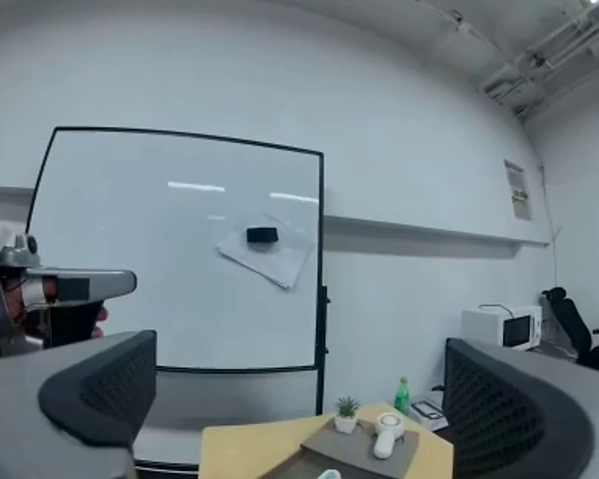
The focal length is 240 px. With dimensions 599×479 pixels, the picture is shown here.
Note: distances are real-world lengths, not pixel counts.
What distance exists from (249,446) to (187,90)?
1513mm

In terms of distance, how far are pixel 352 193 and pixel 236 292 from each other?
2.491 ft

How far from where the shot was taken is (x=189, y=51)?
109.3 cm

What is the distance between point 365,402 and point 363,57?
2322 millimetres

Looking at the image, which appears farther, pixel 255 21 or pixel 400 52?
pixel 400 52

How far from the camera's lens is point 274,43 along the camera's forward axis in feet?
4.149

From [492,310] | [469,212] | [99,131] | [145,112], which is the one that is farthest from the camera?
[469,212]

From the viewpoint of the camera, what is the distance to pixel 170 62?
104.9 cm

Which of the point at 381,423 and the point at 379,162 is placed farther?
the point at 379,162

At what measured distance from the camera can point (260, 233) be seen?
84.4 cm

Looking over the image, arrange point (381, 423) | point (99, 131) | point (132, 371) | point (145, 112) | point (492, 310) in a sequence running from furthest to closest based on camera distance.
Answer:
point (492, 310)
point (145, 112)
point (99, 131)
point (381, 423)
point (132, 371)

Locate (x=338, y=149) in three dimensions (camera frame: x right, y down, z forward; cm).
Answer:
(21.4, -48.7, 123.2)

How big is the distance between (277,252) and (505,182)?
2.178 m

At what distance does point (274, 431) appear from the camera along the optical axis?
594mm

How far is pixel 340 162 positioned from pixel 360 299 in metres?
0.762

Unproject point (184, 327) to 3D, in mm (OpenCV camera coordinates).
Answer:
(-399, 310, 758)

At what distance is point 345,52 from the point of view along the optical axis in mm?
1420

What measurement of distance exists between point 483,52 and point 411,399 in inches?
112.21

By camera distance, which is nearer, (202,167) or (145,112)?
(202,167)

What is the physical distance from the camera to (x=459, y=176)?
1508 mm

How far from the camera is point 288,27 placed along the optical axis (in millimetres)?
1330

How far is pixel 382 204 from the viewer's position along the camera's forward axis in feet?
4.083

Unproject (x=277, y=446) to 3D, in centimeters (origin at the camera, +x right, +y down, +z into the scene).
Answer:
(-5.8, 55.7, 52.2)
